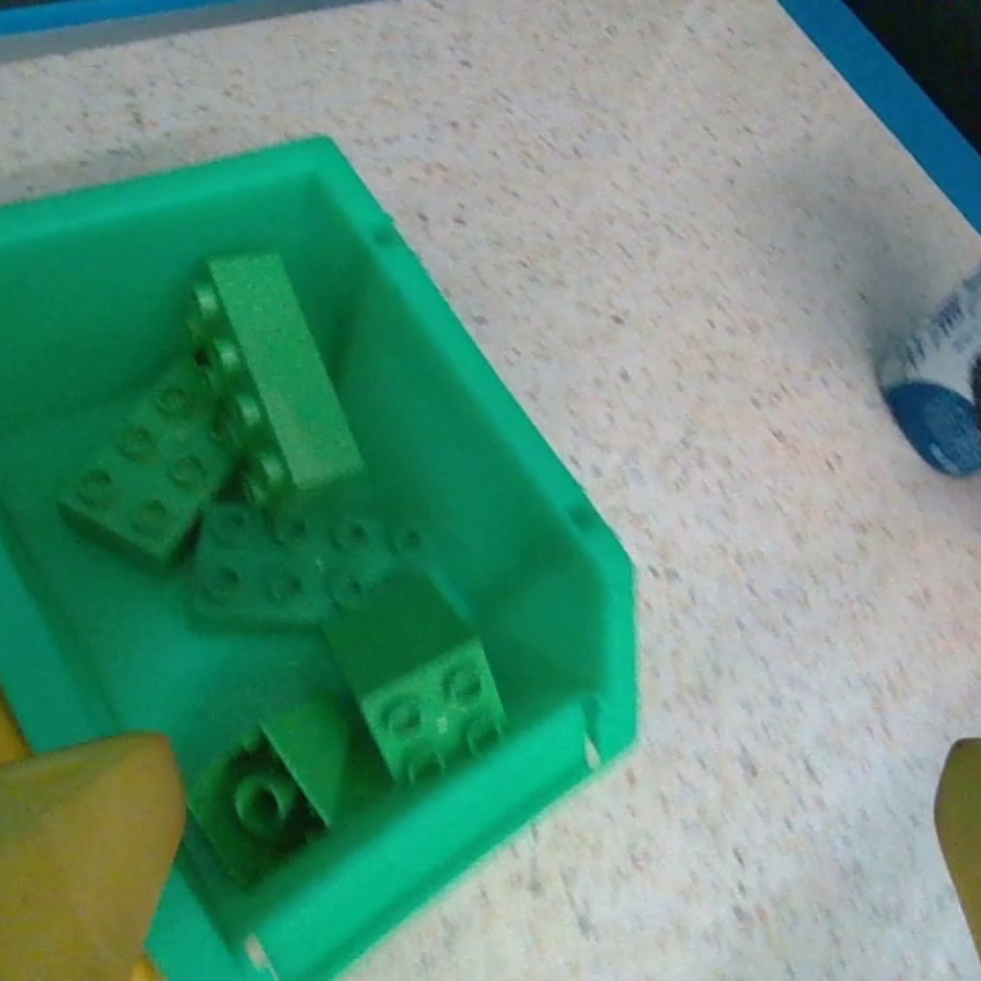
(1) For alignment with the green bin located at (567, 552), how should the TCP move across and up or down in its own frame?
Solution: 0.2 cm right and 2.7 cm down
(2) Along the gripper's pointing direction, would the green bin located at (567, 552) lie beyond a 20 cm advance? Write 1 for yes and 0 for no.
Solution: 0
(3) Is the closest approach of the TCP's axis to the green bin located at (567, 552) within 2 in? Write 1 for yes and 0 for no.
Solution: 1
